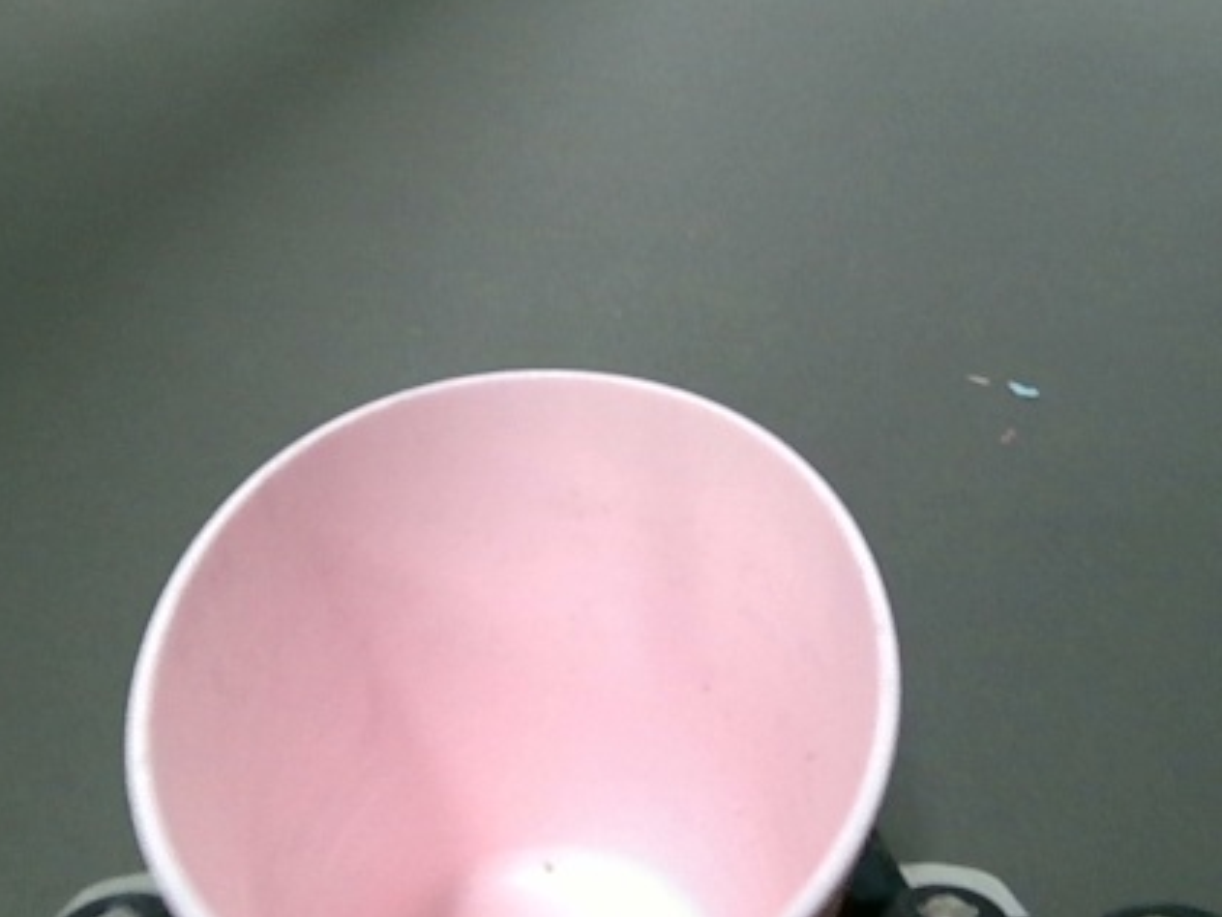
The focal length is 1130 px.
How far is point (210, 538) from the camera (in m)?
0.112
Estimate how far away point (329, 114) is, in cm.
36.5
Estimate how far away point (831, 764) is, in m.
0.122
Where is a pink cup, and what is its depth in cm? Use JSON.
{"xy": [515, 724], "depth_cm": 15.7}
